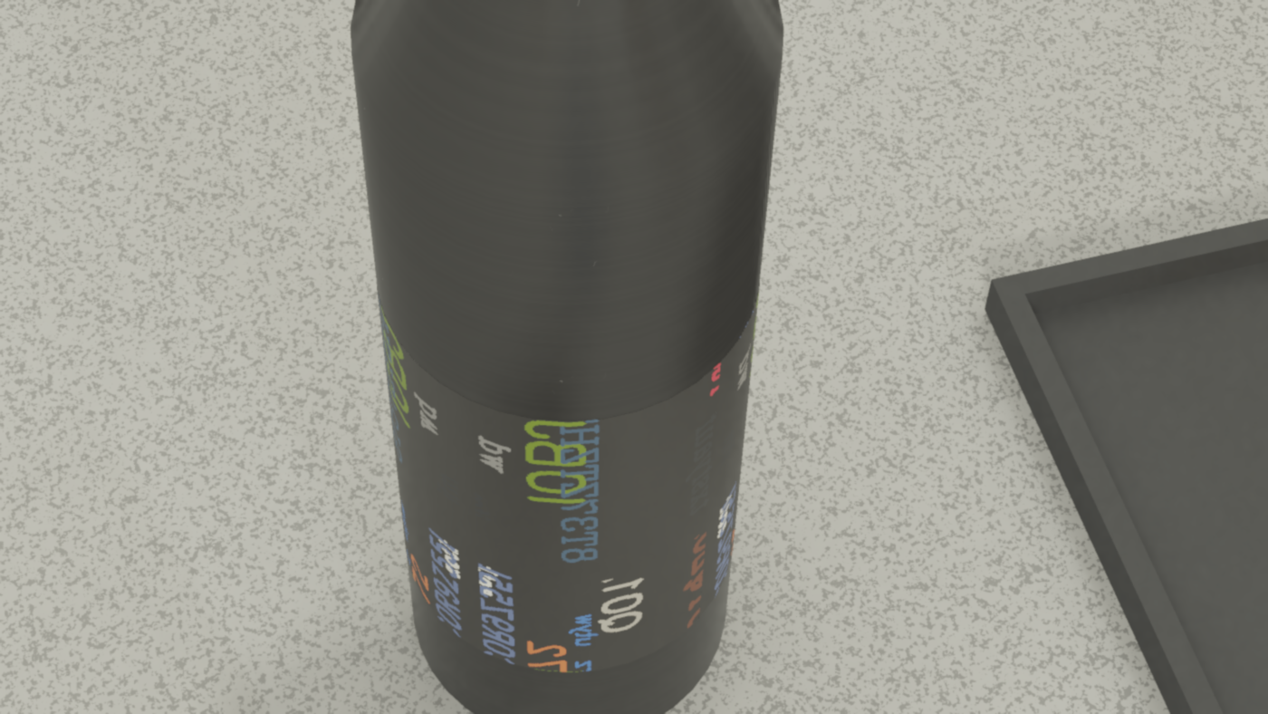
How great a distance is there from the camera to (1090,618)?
68.2cm

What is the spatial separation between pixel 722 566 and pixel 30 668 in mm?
194

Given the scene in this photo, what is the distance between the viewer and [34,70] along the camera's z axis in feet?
2.603

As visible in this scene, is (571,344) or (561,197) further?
(571,344)

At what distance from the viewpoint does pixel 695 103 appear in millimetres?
468

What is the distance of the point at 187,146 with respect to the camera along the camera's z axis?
776 mm

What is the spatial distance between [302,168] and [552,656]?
0.222 metres

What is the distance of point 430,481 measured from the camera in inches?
22.69

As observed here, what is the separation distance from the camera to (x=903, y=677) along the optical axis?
26.37 inches

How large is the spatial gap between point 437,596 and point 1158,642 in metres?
0.198

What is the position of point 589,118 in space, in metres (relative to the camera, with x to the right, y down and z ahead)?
(-0.009, -0.045, 0.460)

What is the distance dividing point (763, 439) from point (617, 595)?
0.131 metres

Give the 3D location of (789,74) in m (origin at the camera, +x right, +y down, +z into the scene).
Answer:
(0.051, -0.093, 0.799)

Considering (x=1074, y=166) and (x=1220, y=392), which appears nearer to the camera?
(x=1220, y=392)

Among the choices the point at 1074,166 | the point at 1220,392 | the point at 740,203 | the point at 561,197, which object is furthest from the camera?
the point at 1074,166

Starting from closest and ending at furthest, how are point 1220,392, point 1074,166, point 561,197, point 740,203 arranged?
point 561,197, point 740,203, point 1220,392, point 1074,166

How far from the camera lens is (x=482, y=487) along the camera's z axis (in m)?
0.560

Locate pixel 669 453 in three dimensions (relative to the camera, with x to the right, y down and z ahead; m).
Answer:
(0.008, 0.022, 0.553)

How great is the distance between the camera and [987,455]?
713 millimetres

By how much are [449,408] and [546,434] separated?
0.92 inches

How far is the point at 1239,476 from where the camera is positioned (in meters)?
0.707

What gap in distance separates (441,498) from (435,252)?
9.9cm

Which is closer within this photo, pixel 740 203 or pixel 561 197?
pixel 561 197
